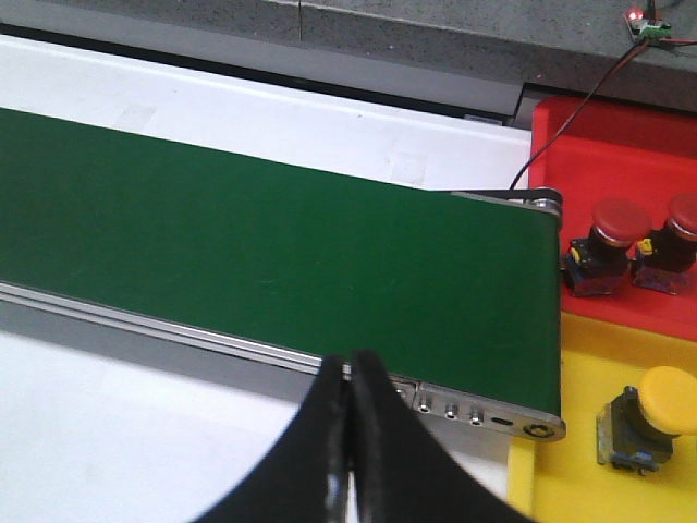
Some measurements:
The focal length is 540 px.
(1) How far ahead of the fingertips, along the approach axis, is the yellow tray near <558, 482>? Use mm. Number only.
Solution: 161
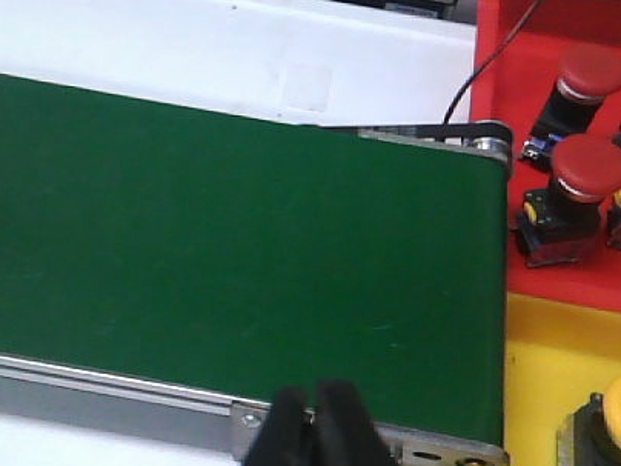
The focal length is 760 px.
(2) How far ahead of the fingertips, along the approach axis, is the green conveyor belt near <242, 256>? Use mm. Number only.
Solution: 217
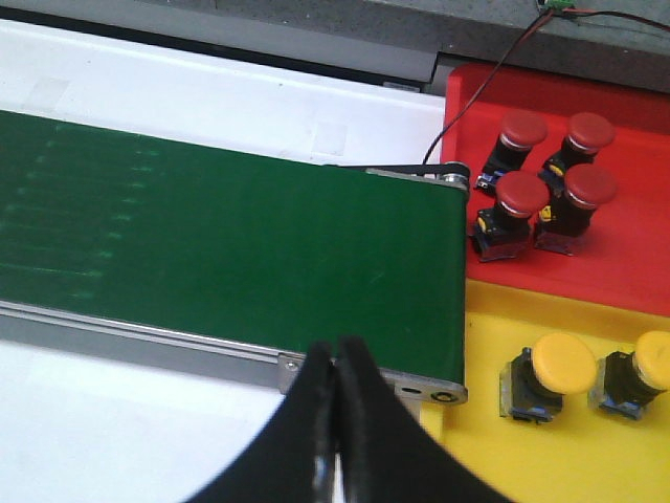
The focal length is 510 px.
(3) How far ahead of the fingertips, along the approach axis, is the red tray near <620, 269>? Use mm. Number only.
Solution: 299
